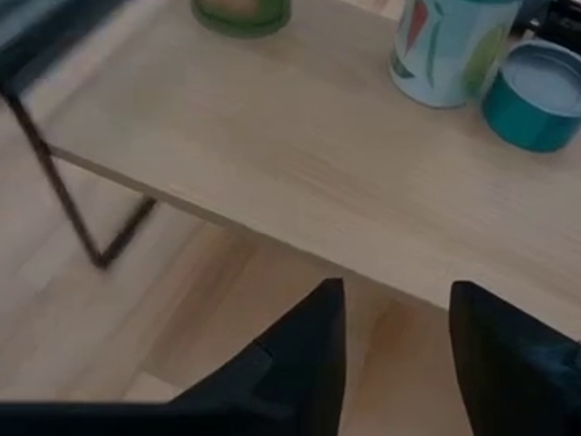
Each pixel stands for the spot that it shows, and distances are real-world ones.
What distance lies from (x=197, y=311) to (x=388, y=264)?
18.4 centimetres

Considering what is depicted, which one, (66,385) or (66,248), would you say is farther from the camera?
(66,248)

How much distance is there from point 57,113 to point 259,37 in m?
0.131

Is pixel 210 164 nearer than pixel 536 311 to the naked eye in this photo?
No

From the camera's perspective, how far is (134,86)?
0.314 meters

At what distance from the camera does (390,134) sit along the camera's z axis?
30.8cm

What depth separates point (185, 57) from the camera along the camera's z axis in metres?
0.331

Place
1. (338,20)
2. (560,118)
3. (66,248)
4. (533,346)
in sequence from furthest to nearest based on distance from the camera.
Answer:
(66,248) > (338,20) > (560,118) > (533,346)

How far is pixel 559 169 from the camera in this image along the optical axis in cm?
30.1

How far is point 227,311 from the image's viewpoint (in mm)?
397

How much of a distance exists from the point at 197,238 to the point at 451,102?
0.226 metres

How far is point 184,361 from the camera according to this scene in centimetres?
37.6

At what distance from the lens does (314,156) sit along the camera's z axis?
29.5 centimetres

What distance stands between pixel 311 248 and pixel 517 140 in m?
0.148

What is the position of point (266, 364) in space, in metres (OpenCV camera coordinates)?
(-0.003, 0.019, 0.069)

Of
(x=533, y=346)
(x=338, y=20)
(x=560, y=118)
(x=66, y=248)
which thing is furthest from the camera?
(x=66, y=248)

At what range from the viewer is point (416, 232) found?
272mm

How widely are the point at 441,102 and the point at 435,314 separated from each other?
134mm

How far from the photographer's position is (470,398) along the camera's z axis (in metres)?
0.090

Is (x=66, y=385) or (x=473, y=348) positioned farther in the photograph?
(x=66, y=385)

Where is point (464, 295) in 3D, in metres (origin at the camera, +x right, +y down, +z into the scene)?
(0.033, 0.015, 0.095)

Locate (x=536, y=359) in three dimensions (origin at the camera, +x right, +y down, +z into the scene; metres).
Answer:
(0.033, 0.019, 0.067)

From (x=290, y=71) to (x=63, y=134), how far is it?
13.4cm
